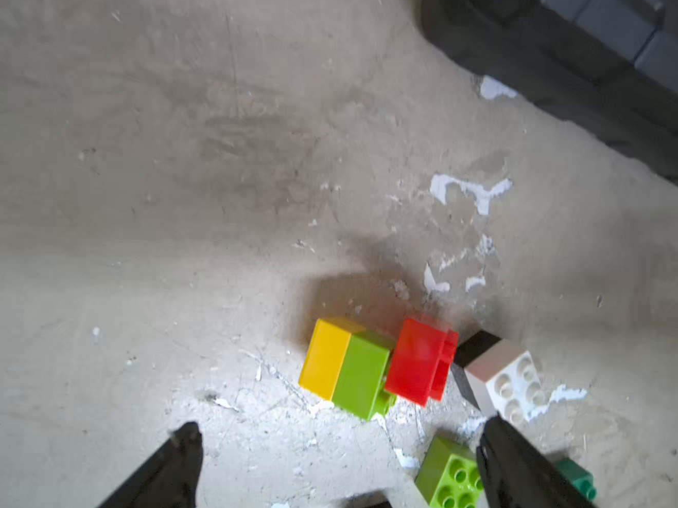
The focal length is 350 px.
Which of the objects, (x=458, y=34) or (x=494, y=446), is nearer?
(x=494, y=446)

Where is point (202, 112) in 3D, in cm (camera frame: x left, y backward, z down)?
(6.7, -17.1, -6.6)

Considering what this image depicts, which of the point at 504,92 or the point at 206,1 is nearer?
the point at 206,1

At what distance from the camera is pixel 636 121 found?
18.6cm

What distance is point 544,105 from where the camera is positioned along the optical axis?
8.25 inches

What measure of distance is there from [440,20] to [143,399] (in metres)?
0.230

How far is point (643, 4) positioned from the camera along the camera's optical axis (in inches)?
5.65

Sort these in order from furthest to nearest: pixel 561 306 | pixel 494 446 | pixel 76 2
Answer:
1. pixel 561 306
2. pixel 76 2
3. pixel 494 446

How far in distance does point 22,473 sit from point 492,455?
20.3cm

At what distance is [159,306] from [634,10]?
0.251 meters

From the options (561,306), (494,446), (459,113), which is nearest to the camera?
(494,446)

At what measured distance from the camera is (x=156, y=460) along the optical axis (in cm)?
7.9

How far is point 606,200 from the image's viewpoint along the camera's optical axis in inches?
9.76

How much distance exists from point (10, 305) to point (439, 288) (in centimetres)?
21.7

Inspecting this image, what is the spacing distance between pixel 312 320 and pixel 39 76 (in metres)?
0.164

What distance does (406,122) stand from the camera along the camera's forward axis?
0.658 ft

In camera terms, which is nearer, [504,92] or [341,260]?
[341,260]

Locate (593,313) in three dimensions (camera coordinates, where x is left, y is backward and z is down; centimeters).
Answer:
(-19.1, -25.3, 4.2)

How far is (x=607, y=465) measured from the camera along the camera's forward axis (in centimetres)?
26.9

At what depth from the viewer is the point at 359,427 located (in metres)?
0.208

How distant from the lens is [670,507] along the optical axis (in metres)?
0.296

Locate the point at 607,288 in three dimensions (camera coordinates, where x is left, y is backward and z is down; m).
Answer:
(-0.203, -0.255, 0.024)

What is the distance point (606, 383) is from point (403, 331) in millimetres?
215
